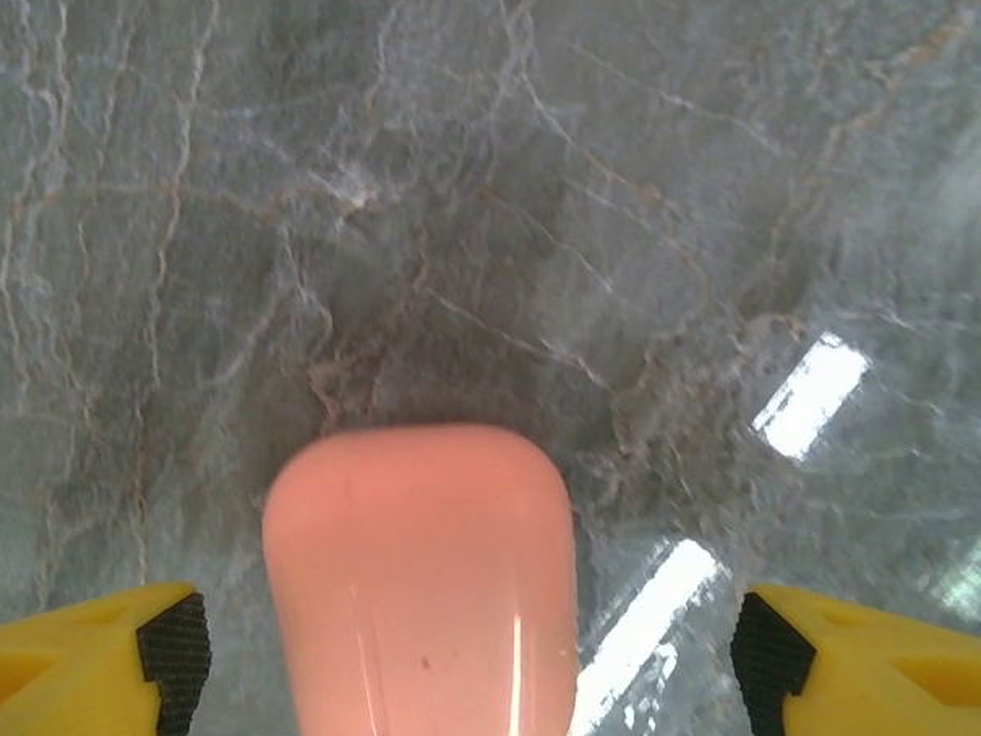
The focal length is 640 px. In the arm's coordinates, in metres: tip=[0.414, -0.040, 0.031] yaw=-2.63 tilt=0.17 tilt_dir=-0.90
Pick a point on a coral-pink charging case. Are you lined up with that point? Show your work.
Coral-pink charging case: at (417, 590)
Spot straight below the gripper: (471, 612)
Error right in the picture ≈ -0.007 m
Error up in the picture ≈ 0.006 m
Picture right, in the arm's axes = (cos(yaw), sin(yaw)) = (cos(-2.63), sin(-2.63)) = (-0.872, -0.490)
Picture up, in the arm's axes = (-sin(yaw), cos(yaw)) = (0.490, -0.872)
Move = error right × picture right + error up × picture up = -0.007 × (-0.872, -0.490) + 0.006 × (0.490, -0.872) = (0.009, -0.002) m
Target = tip + move = (0.414, -0.040) + (0.009, -0.002) = (0.423, -0.042) m
Length of the move = √(0.009² + (-0.002)²) = 0.009 m
Lined up (within 0.02 m)? 0.009 < 0.02, so yes
